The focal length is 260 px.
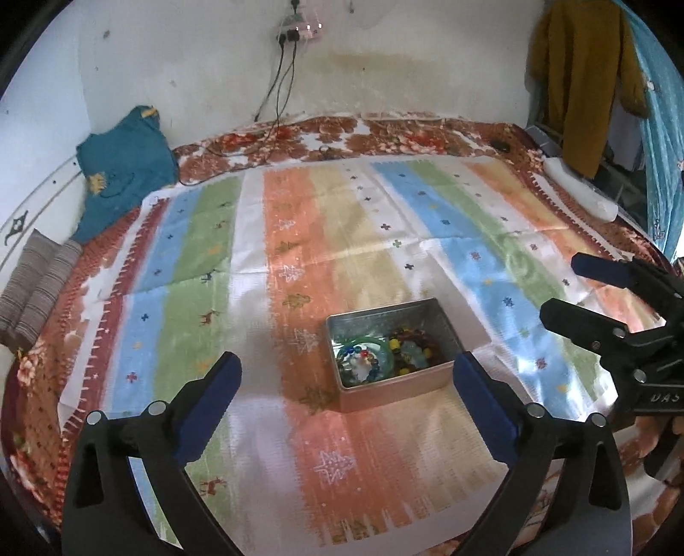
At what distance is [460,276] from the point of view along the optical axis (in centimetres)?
42.3

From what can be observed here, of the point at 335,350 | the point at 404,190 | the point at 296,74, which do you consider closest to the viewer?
the point at 335,350

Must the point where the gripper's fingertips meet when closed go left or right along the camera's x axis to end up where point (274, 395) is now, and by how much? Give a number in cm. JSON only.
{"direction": "left", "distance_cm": 8.4}

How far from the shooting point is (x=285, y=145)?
816mm

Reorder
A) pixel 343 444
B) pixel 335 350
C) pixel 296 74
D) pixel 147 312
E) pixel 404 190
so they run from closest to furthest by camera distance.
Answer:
pixel 343 444, pixel 335 350, pixel 147 312, pixel 404 190, pixel 296 74

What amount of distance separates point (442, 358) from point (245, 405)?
0.812 ft

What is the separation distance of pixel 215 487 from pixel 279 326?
9.13 inches

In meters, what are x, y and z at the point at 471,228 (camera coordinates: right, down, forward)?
(0.275, -0.119, 0.525)

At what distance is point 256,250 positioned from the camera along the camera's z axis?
1.524ft

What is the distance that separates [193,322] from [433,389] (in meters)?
0.354

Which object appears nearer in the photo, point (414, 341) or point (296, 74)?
point (414, 341)

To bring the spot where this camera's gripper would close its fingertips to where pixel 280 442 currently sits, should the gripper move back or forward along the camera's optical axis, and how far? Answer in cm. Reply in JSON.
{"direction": "forward", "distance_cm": 11.1}

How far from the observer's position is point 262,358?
31.6cm

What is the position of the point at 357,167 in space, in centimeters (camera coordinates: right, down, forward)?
(3.1, -33.5, 71.8)

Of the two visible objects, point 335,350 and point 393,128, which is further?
point 393,128

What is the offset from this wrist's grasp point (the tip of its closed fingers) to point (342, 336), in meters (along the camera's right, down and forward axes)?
(-0.005, 0.033, 0.193)

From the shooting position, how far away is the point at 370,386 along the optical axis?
0.235 metres

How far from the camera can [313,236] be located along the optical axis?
1.627 ft

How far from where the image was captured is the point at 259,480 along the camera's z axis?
0.207 m

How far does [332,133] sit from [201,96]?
57.2cm

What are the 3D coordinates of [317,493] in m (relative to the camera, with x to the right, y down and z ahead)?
(-0.030, 0.215, 0.203)

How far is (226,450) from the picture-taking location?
0.226 metres

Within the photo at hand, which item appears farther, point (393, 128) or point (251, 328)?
point (393, 128)

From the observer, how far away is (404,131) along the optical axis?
87.9cm

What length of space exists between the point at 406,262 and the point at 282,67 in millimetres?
900

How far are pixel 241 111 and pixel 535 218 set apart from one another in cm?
110.1

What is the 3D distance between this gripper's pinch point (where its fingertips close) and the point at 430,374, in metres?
0.160
